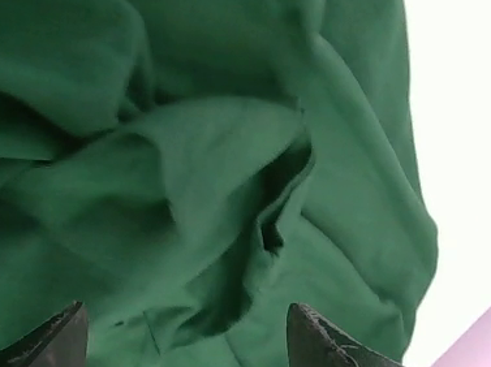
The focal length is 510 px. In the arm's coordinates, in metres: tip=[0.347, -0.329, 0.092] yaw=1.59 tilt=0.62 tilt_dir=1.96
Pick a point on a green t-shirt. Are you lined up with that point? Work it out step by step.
Green t-shirt: pixel (155, 134)
Going straight down, the gripper lands at: (106, 232)
Error right in the image ≈ 0.016 m
Error up in the image ≈ 0.039 m
Image right, in the arm's axes = (cos(yaw), sin(yaw)) = (cos(1.59), sin(1.59)) = (-0.019, 1.000)
Image up, in the arm's axes = (-sin(yaw), cos(yaw)) = (-1.000, -0.019)
Move = error right · image right + error up · image up = 0.016 · (-0.019, 1.000) + 0.039 · (-1.000, -0.019) = (-0.039, 0.015) m
Target = tip + move = (0.347, -0.329) + (-0.039, 0.015) = (0.308, -0.314) m
Distance to move = √((-0.039)² + 0.015²) = 0.042 m
Lined up (within 0.02 m)? 0.042 ≥ 0.02, so no
